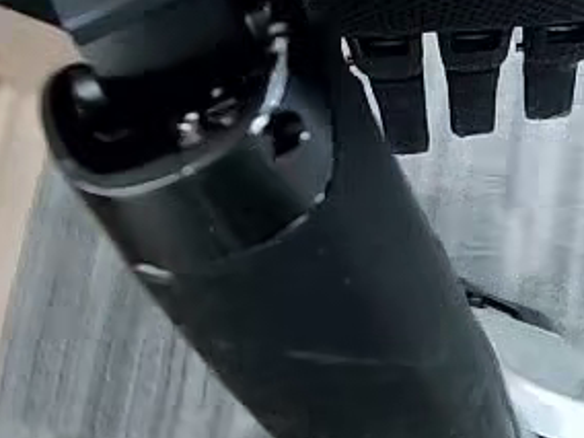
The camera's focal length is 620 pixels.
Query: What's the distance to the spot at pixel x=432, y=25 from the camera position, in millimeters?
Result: 71 mm
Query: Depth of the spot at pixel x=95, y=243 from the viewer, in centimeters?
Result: 58.0 cm
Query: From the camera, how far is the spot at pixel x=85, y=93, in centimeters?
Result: 6.7 cm
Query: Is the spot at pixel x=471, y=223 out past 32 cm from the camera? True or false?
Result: True
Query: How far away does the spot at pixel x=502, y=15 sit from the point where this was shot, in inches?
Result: 2.7 in
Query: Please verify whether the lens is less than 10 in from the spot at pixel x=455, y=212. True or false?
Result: False
